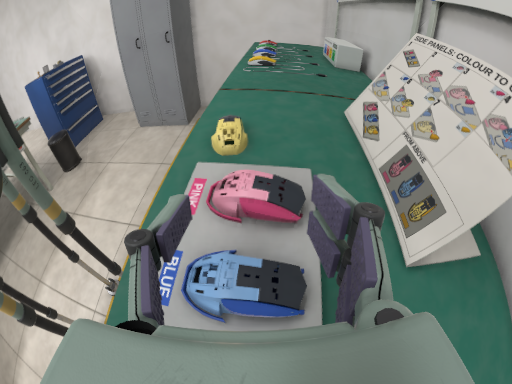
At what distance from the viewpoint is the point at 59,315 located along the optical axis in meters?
0.504

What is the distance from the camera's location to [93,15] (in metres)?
1.384

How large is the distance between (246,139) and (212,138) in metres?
0.065

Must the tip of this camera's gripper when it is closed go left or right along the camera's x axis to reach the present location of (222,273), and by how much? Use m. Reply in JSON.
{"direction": "left", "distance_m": 0.028}

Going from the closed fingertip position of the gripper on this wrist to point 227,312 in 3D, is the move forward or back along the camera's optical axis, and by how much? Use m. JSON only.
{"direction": "forward", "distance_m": 0.064}

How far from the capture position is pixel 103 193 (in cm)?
140.6

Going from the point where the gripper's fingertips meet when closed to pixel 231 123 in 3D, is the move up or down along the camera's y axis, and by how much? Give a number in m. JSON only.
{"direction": "up", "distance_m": 0.145}

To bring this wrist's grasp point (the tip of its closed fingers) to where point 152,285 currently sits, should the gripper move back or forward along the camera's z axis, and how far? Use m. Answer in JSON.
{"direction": "back", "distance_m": 0.062}

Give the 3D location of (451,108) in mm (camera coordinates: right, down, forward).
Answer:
(304, -130, 221)

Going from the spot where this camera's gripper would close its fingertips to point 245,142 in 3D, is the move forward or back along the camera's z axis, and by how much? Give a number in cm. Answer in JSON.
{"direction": "forward", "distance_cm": 27.1}

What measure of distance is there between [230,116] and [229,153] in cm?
9.3

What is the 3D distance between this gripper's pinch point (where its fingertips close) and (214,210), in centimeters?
15.7

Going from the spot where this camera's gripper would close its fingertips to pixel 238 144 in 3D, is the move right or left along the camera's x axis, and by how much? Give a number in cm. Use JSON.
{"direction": "left", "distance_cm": 2.8}

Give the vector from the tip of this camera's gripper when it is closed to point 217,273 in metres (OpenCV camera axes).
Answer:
(-0.033, 0.062, 0.061)

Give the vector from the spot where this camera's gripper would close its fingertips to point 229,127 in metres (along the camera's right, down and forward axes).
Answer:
(-0.046, -0.135, 0.259)

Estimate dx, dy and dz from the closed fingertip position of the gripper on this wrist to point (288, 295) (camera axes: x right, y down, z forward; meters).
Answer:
(0.033, 0.082, 0.056)

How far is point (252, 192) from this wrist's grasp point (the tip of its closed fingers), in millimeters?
130

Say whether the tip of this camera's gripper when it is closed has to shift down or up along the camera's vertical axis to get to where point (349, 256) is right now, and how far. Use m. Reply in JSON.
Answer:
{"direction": "down", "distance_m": 0.017}

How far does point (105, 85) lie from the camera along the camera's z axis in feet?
6.893
